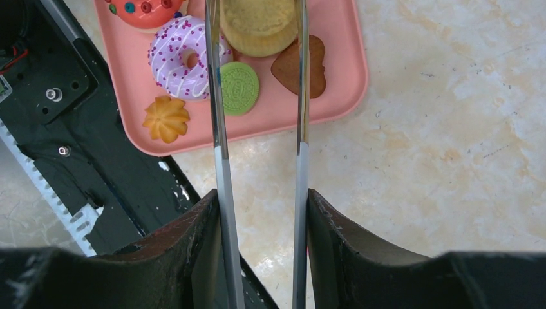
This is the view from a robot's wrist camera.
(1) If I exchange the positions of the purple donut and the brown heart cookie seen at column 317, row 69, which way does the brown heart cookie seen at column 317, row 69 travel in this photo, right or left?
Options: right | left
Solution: left
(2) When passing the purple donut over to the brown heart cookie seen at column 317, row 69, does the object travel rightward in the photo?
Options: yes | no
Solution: yes
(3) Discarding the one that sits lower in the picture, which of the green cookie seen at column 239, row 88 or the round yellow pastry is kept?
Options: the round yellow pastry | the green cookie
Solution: the round yellow pastry
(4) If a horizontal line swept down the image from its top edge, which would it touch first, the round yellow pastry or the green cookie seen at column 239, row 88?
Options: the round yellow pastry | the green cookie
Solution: the round yellow pastry
